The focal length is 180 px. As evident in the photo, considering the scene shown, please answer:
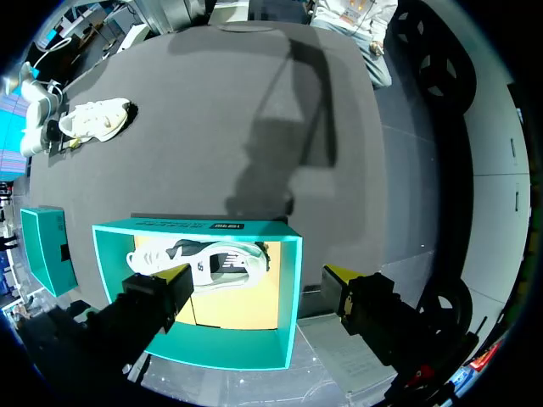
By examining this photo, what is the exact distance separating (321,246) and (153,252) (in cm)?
35.8

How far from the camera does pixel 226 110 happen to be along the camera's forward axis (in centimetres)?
35.9

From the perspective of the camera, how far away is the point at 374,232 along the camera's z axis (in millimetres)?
391

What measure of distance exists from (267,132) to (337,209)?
229mm

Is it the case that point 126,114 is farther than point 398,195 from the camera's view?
No

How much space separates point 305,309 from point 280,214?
25.2 centimetres

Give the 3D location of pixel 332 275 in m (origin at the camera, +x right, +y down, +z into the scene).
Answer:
(0.037, 0.041, 0.089)

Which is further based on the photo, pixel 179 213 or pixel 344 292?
pixel 179 213

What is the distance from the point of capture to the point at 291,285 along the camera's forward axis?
263 millimetres

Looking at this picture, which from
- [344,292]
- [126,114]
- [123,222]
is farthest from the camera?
[126,114]

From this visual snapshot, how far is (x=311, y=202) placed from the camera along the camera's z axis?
378 millimetres

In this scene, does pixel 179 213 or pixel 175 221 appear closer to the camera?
pixel 175 221

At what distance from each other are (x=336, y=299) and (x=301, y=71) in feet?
1.592

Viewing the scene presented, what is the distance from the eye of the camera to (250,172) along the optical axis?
367 mm

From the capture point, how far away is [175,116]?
1.150 ft

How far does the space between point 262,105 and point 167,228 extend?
1.048 ft

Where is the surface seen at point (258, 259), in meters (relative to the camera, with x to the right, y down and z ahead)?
(-0.011, 0.090, 0.274)

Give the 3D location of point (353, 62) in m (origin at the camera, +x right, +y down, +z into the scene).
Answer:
(0.270, -0.432, 0.373)

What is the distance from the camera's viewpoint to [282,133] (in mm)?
368

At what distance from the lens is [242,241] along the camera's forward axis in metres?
0.233

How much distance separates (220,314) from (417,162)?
188.6cm

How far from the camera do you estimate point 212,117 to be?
14.07 inches

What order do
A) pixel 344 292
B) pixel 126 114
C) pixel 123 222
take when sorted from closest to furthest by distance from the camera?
pixel 344 292
pixel 123 222
pixel 126 114
